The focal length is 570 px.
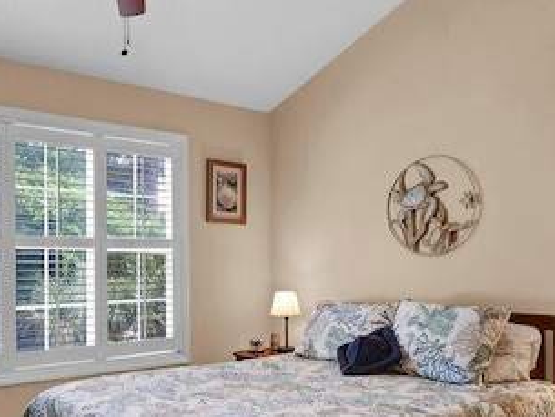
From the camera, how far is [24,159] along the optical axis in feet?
11.7

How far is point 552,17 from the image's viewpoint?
135 inches

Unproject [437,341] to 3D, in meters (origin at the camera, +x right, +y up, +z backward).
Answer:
(0.82, -0.70, -2.98)

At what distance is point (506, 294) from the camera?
3435 millimetres

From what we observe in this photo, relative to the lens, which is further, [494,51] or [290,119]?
[290,119]

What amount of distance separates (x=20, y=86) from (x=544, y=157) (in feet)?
10.4

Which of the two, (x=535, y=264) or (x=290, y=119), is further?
(x=290, y=119)

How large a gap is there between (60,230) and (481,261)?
2.68 m

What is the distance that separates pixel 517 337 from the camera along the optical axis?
10.1 ft

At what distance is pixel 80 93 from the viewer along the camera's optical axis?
3.88 meters

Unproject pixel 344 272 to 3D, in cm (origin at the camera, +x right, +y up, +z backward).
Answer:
(49, -49, -431)

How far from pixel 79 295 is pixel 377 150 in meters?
2.33

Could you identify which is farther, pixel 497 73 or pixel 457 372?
pixel 497 73

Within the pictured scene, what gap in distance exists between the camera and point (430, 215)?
3.82 meters

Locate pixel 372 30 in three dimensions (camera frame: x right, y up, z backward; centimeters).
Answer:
(65, 125, -431)

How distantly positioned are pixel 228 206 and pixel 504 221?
6.80 feet

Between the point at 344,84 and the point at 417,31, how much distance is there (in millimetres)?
651

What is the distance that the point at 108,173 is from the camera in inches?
157

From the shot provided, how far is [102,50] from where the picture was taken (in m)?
3.71

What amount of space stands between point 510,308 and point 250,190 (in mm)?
2293

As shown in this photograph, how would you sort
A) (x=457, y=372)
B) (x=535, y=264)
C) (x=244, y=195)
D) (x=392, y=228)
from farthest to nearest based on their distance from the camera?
(x=244, y=195) → (x=392, y=228) → (x=535, y=264) → (x=457, y=372)

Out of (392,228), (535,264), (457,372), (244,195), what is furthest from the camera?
(244,195)

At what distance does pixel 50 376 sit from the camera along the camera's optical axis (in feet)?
11.5
